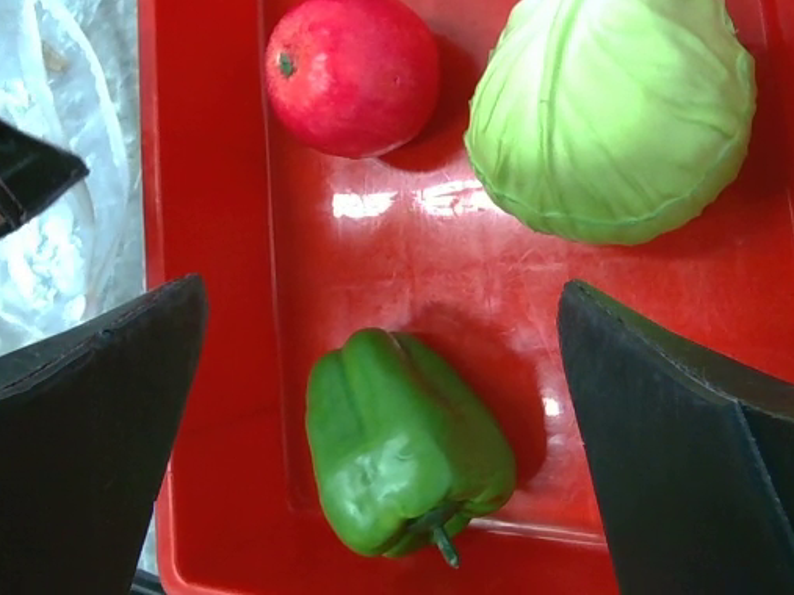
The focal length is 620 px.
Tell me the along-axis distance from the gripper's tips to the cabbage. 6.7 centimetres
Tell me the along-axis distance from the gripper's tips to the red fruit. 13.1 centimetres
How much lateral travel brings the tool tip in line with the green pepper? 1.0 centimetres right
How far across, left or right, is the cabbage from the jaws? 7.1 centimetres right
How far left/right must the TCP travel to sit in line with the red fruit? 1.6 centimetres left
What's the distance to the green pepper from the camera position? 22.9 centimetres
